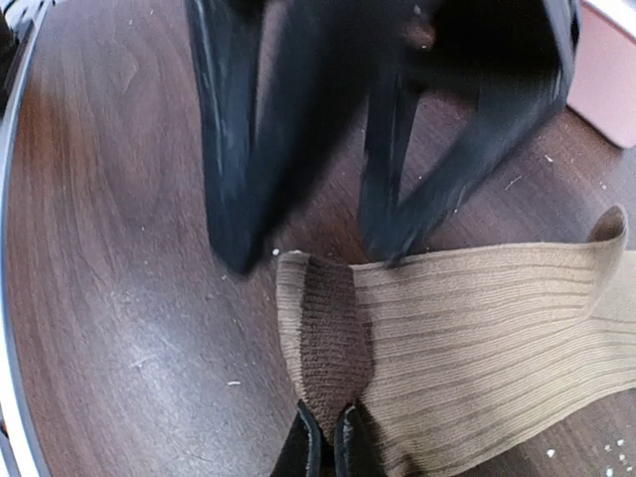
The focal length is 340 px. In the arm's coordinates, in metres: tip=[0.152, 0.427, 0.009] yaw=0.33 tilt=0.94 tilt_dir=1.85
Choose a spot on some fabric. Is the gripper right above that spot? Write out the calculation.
Fabric: at (464, 350)
Where the gripper would land: (328, 416)
Error right in the picture ≈ 0.048 m
Error up in the picture ≈ 0.020 m
Picture right, in the arm's axes = (cos(yaw), sin(yaw)) = (cos(0.33), sin(0.33)) = (0.946, 0.324)
Picture up, in the arm's axes = (-sin(yaw), cos(yaw)) = (-0.324, 0.946)
Move = error right * picture right + error up * picture up = 0.048 * (0.946, 0.324) + 0.020 * (-0.324, 0.946) = (0.039, 0.034) m
Target = tip + move = (0.152, 0.427) + (0.039, 0.034) = (0.191, 0.461) m
Distance to move = sqrt(0.039^2 + 0.034^2) = 0.052 m
Lined up (within 0.02 m)? 0.052 >= 0.02, so no
